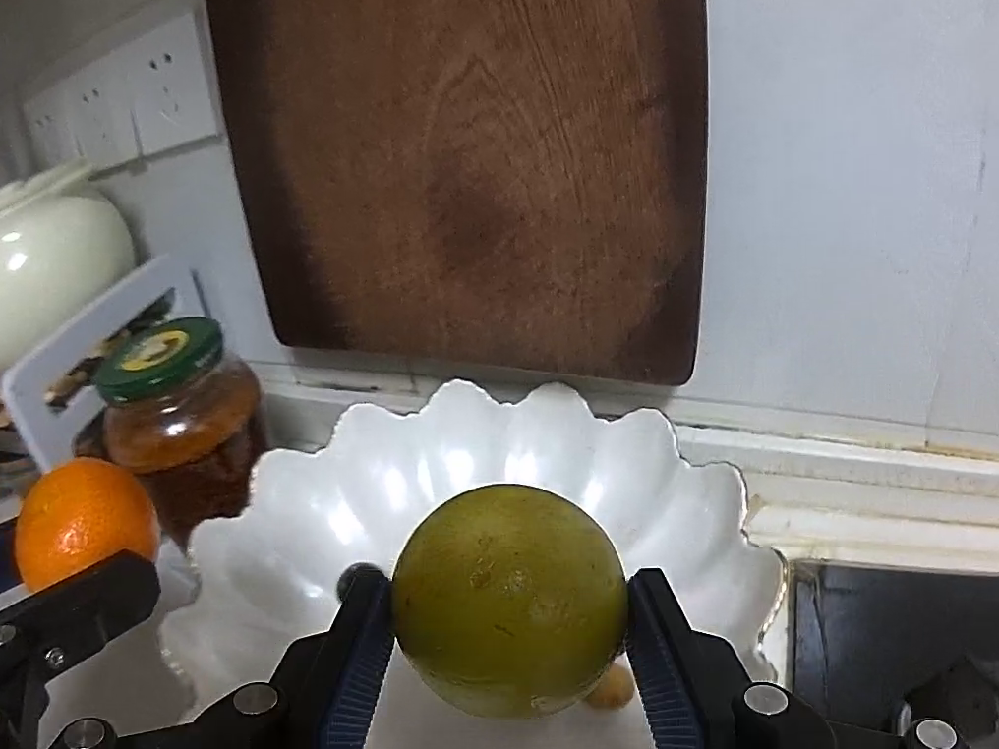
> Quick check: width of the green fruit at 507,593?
4.4 centimetres
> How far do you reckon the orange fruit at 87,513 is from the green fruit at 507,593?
10.6 centimetres
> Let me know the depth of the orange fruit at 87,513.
12.2 centimetres
